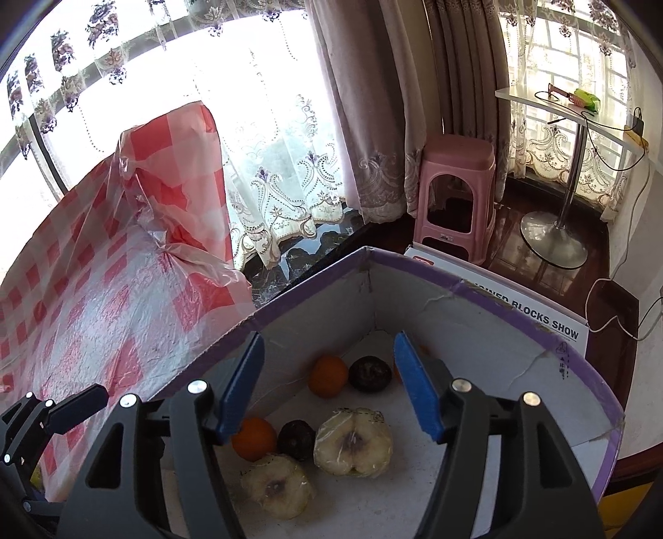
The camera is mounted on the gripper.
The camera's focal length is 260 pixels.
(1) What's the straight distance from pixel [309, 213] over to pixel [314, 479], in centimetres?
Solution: Approx. 98.9 centimetres.
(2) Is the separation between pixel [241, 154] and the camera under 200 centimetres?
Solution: Yes.
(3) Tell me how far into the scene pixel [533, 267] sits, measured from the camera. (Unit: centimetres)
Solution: Approx. 90.6 centimetres.
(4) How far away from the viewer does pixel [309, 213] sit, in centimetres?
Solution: Approx. 105.6 centimetres.
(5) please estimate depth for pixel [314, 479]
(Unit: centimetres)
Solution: Approx. 17.1 centimetres.
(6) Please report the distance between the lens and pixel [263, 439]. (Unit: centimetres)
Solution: Approx. 17.9 centimetres.
